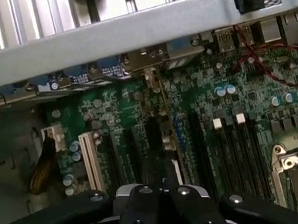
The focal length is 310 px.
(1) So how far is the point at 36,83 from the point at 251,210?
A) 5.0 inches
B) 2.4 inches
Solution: A) 5.0 inches
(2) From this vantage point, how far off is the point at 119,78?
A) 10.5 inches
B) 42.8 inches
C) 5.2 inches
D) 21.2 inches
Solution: A) 10.5 inches
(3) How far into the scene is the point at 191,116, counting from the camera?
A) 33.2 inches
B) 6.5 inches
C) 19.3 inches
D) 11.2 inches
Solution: D) 11.2 inches
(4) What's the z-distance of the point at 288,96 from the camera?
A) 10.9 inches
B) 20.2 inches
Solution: A) 10.9 inches
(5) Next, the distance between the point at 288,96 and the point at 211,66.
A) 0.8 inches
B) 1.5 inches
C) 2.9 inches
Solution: C) 2.9 inches
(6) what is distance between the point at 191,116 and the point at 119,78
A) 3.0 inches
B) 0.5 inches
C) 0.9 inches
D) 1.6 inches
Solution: A) 3.0 inches
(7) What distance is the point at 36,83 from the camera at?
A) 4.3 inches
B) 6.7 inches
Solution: B) 6.7 inches
